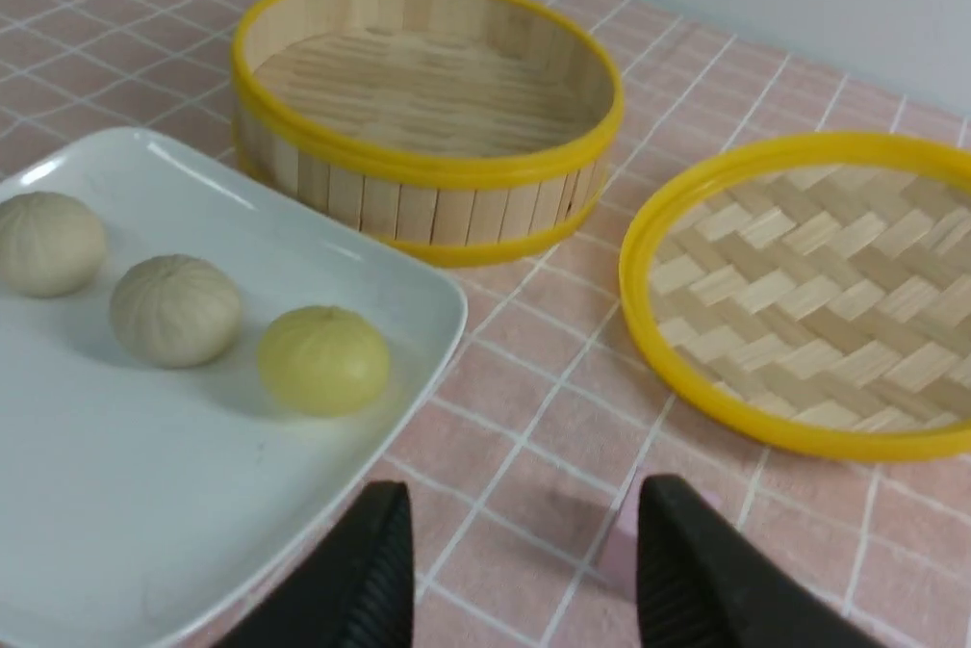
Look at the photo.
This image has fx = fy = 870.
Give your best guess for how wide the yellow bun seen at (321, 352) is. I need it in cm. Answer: It measures about 5.3 cm.
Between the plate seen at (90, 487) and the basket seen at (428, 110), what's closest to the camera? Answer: The plate is nearer.
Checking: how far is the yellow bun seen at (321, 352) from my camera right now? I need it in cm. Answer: Roughly 35.0 cm.
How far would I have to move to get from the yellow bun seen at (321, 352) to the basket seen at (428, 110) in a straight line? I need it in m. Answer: I'd say 0.229 m.
